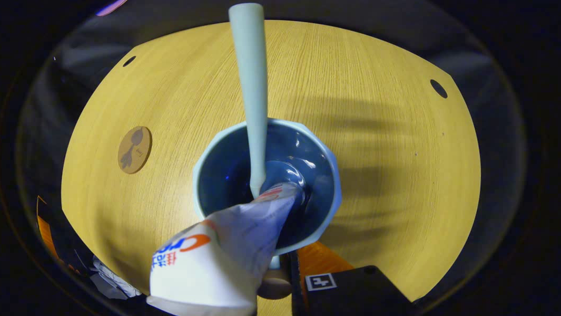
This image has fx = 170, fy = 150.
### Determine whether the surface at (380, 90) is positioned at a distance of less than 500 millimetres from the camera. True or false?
True

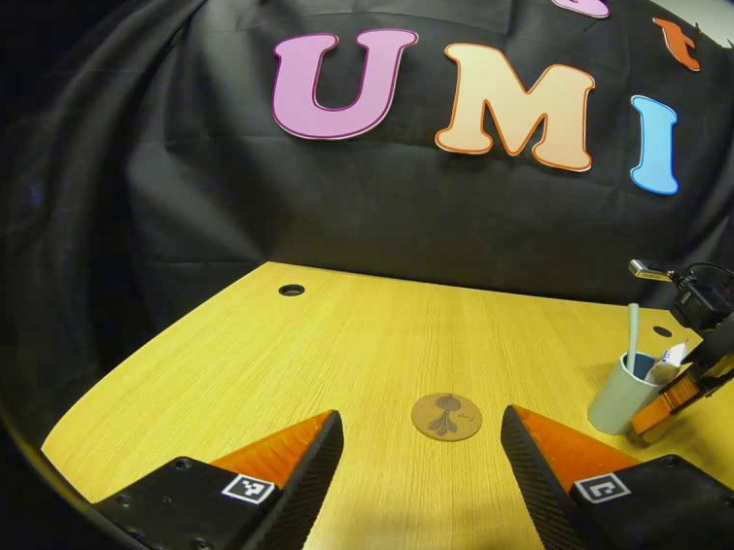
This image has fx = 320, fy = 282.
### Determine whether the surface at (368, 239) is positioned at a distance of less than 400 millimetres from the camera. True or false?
False

